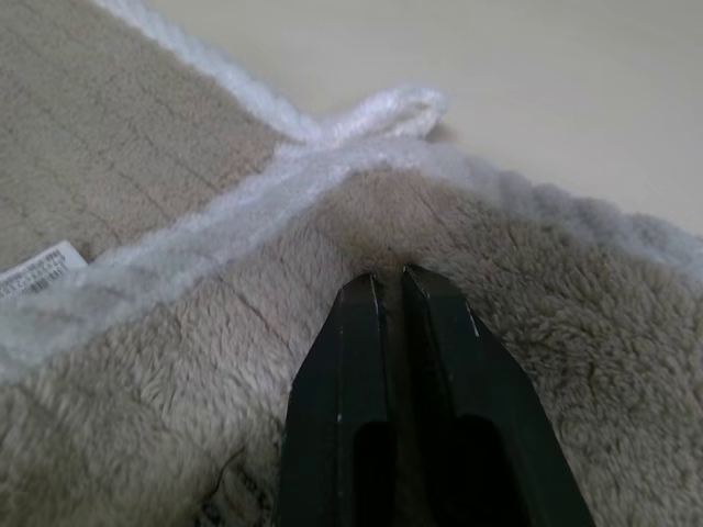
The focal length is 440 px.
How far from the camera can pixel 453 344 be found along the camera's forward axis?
6.5cm

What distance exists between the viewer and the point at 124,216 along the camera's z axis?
0.103 meters

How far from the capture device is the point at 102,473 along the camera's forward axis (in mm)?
68

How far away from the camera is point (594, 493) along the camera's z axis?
6.6 cm

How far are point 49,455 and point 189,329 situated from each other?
28mm

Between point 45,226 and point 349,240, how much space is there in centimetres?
7.2

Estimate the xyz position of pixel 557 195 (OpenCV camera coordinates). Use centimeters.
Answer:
(4.6, -1.5, 9.3)

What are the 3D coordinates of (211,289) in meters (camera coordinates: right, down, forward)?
(-0.027, 0.005, 0.086)

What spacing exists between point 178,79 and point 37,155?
0.042 metres

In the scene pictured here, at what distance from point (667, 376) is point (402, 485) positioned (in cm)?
4.8

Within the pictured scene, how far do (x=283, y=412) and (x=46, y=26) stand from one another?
0.524ft

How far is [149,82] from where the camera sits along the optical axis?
124 millimetres

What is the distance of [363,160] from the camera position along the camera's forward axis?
4.09 inches

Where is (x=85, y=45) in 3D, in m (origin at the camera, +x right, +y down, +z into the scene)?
(-0.081, -0.067, 0.133)

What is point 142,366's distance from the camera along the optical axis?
0.251ft

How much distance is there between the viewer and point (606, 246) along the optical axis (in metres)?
0.083

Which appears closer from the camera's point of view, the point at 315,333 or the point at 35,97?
the point at 315,333

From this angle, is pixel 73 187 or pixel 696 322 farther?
pixel 73 187

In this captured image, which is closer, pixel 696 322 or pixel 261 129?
pixel 696 322

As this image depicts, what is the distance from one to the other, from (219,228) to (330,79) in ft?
0.198

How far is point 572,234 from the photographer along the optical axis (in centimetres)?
8.5
